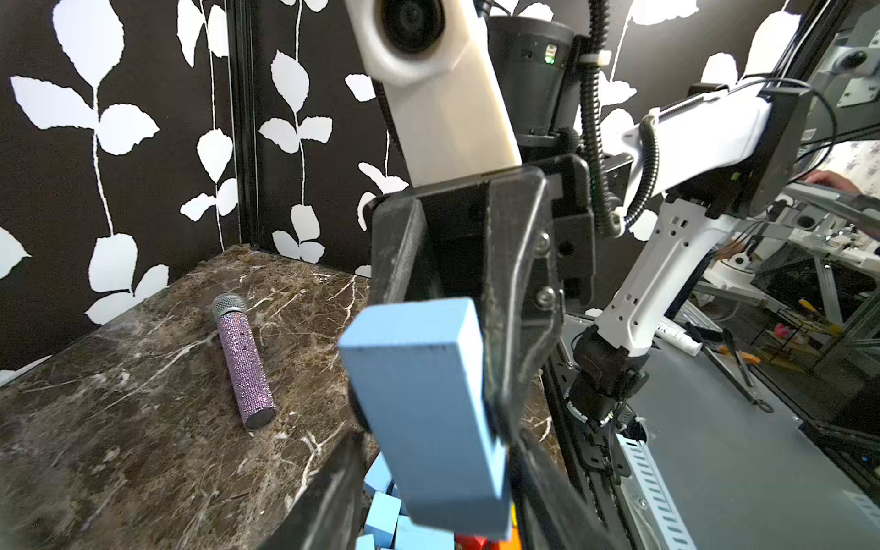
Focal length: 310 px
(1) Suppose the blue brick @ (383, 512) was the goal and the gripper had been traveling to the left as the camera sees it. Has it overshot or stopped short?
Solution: stopped short
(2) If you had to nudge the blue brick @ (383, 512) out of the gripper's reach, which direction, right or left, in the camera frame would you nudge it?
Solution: left
